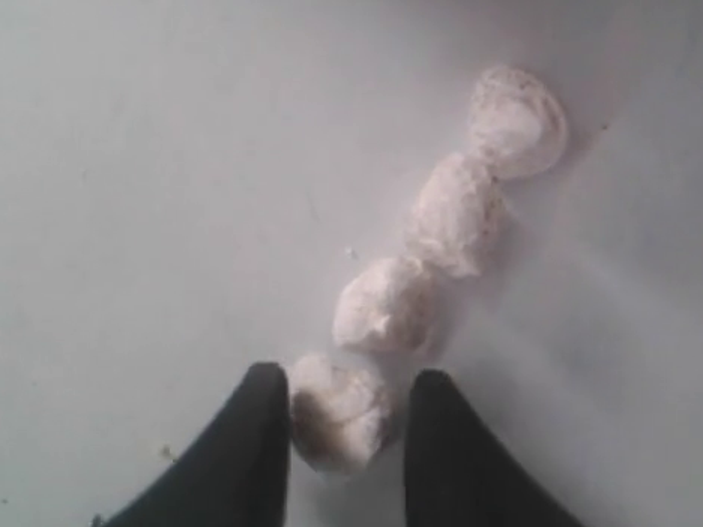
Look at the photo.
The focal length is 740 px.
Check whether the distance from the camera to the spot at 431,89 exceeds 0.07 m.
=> yep
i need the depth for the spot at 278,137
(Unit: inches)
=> Roughly 5.1 in.
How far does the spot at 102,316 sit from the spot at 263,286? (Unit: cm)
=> It comes to 2.8 cm.
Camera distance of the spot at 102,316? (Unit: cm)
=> Estimated at 13.0 cm.
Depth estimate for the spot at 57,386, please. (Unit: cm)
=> It's 12.9 cm away.
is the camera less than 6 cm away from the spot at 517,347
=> nope
